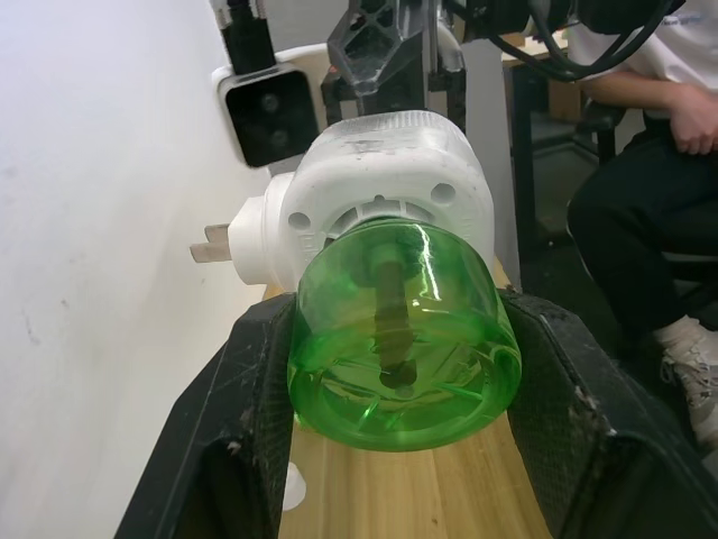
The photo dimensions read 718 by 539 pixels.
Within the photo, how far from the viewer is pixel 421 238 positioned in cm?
8.6

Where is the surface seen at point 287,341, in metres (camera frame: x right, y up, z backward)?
(-0.013, -0.014, -0.083)

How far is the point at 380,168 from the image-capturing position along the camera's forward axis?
9.6 centimetres

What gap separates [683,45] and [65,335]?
1092 millimetres

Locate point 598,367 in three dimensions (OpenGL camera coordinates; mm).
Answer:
(36, -15, -64)

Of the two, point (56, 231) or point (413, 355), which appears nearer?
point (413, 355)

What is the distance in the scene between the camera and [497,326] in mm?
73

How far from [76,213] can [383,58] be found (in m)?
0.26

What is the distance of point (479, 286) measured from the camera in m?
0.08

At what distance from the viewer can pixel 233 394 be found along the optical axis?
6.3cm

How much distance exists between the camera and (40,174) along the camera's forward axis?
0.27 m

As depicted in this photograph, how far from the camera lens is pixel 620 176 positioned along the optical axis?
2.929 feet

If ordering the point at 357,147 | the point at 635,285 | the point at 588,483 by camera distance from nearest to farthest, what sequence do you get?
the point at 588,483 < the point at 357,147 < the point at 635,285

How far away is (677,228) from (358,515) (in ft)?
2.88

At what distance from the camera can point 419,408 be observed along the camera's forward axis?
0.08 m

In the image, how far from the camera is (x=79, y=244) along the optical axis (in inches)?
11.29

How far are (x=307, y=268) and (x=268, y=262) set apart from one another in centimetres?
2.1

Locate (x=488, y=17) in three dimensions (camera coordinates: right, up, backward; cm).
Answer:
(7.9, 14.8, -26.0)

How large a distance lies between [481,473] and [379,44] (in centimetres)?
26.1

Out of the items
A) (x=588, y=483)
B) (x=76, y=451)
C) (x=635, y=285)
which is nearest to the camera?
(x=588, y=483)

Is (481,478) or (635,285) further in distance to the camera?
(635,285)

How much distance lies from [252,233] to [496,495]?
23.6 cm

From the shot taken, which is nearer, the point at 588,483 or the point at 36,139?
the point at 588,483
